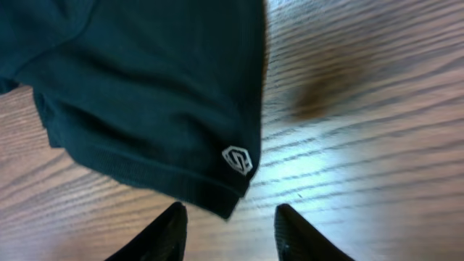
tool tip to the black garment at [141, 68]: 9.0 cm
